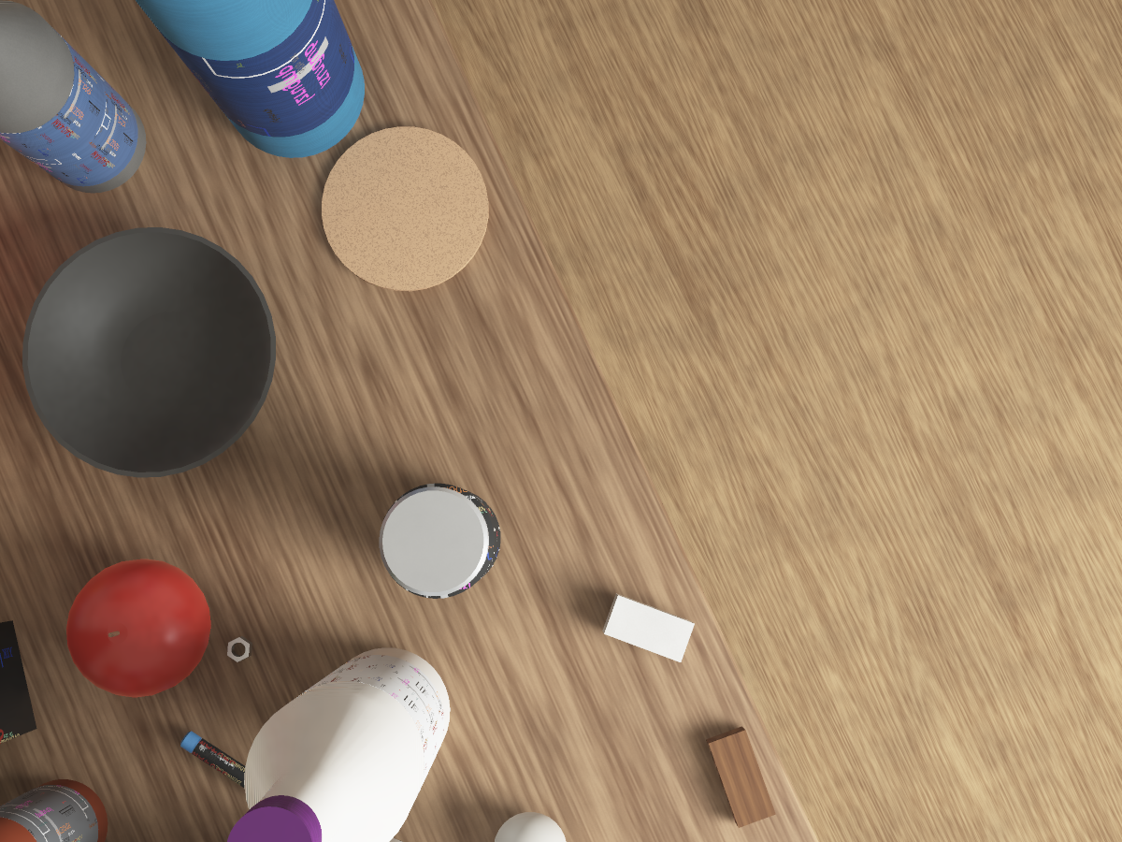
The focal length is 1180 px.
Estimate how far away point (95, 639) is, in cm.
63.9
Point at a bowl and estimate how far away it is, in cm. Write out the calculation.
Position in the image: (149, 352)
Edge pixels: (22, 352), (275, 352)
Size in the image = 275 - 22 = 253 px
Actual size: about 14.5 cm
Depth = focal length * actual size / size in the image = 1180 * 14.5 / 253 = 67.6 cm
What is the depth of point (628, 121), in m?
1.466
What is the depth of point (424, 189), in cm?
73.0
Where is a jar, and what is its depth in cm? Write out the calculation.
Position in the image: (438, 540)
Edge pixels: (386, 515), (491, 567)
Size in the image = sqrt((491 - 386)^2 + (567 - 515)^2) = 117 px
Actual size: about 6.3 cm
Depth = focal length * actual size / size in the image = 1180 * 6.3 / 117 = 63.5 cm
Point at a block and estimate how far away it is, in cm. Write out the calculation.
Position in the image: (740, 776)
Edge pixels: (724, 732), (756, 820)
Size in the image = sqrt((756 - 724)^2 + (820 - 732)^2) = 94 px
Actual size: about 5.4 cm
Depth = focal length * actual size / size in the image = 1180 * 5.4 / 94 = 67.8 cm
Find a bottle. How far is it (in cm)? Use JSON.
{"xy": [346, 753], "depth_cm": 48.6}
